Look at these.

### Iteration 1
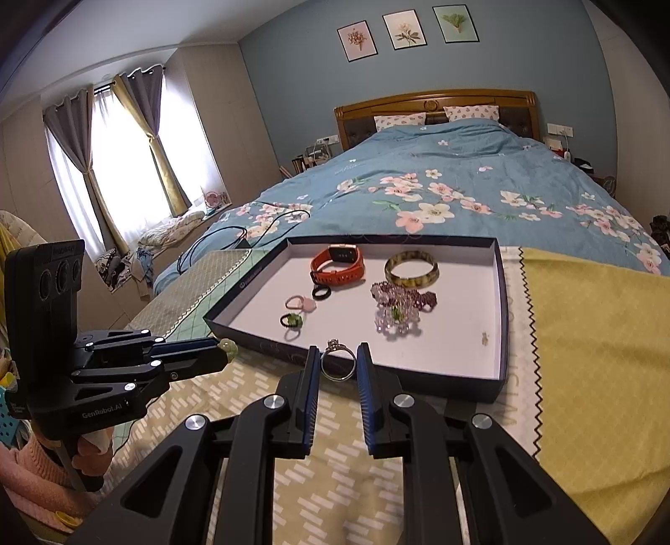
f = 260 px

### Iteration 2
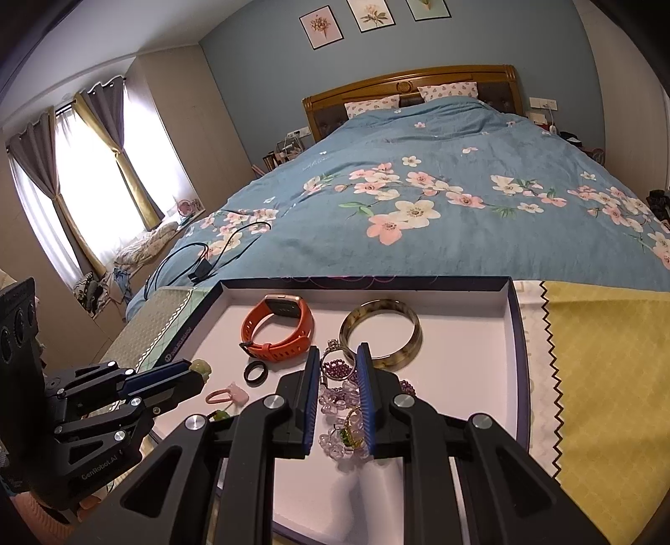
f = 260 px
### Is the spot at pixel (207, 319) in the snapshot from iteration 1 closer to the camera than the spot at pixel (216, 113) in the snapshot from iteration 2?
yes

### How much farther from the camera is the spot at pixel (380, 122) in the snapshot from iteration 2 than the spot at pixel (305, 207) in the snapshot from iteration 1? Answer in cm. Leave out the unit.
47.9

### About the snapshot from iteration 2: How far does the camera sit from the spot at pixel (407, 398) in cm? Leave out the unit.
8.0

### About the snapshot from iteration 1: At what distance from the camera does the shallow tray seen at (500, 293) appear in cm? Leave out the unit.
20.2

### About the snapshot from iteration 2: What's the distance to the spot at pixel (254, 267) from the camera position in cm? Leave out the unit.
48.0

